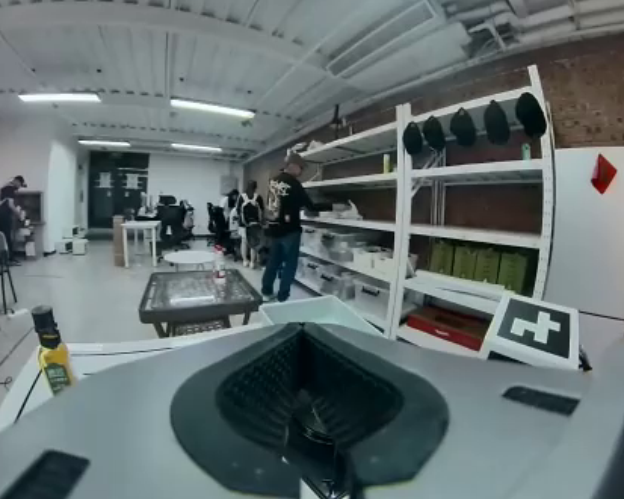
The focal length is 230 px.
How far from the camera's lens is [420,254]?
2.218m

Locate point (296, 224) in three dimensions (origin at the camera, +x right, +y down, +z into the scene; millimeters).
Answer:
(-163, -268, 2441)

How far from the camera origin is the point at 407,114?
1.562 meters

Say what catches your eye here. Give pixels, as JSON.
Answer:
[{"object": "dark cap", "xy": [46, 324]}]

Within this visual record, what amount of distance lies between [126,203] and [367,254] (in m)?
6.705

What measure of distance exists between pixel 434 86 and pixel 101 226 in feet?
26.698

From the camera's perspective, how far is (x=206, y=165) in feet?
17.895

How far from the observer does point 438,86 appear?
1.819 metres

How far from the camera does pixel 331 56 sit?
206.7 cm

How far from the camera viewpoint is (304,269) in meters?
2.972

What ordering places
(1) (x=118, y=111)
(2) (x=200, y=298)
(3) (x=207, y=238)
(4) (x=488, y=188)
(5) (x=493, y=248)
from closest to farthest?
(2) (x=200, y=298), (5) (x=493, y=248), (4) (x=488, y=188), (1) (x=118, y=111), (3) (x=207, y=238)

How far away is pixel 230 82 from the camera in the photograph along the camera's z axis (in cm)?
260.3

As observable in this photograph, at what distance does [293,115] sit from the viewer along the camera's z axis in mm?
3885

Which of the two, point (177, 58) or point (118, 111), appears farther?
point (118, 111)

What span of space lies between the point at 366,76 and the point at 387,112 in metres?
0.551

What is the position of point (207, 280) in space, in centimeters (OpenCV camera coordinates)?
(-67.6, 21.5, 141.5)

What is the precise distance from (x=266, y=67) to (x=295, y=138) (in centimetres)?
191.0

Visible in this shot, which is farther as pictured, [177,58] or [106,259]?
[106,259]
